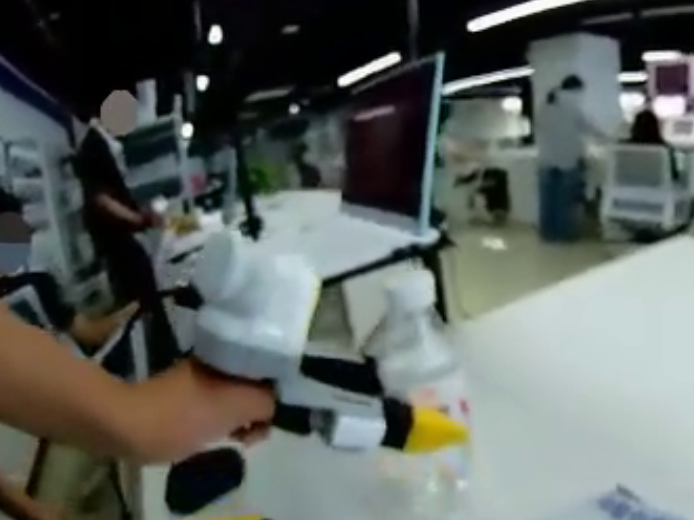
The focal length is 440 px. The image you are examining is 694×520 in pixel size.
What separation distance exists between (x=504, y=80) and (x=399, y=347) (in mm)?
5614

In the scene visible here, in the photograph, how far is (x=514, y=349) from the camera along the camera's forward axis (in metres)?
0.534

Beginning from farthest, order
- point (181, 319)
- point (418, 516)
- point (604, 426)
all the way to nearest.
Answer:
point (181, 319)
point (604, 426)
point (418, 516)

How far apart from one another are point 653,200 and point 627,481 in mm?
2713

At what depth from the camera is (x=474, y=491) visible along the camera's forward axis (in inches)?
12.70

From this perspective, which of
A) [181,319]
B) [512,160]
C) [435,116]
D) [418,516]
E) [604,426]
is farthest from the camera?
[512,160]

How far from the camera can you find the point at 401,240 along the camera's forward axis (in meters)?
0.589

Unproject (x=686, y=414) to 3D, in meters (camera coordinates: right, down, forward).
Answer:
(0.324, 0.146, 0.319)

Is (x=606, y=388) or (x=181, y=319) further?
(x=181, y=319)

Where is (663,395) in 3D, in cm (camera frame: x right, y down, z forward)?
(32.3, 13.7, 35.9)

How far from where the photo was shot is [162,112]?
419.4 centimetres

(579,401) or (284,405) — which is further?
(579,401)

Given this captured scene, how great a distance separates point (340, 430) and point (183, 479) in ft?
0.862

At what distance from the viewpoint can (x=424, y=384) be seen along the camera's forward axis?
0.903 feet

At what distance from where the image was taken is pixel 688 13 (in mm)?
3603

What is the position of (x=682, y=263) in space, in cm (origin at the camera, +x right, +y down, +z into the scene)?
(64.3, -1.5, 68.9)

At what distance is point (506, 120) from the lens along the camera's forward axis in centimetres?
478.9

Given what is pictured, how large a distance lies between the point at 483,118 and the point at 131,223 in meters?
4.046

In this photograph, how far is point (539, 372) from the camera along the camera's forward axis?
1.539 feet

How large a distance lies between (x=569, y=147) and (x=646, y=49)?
2703mm

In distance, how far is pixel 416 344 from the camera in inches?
11.01

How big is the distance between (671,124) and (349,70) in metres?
4.069

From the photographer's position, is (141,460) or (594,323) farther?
(594,323)
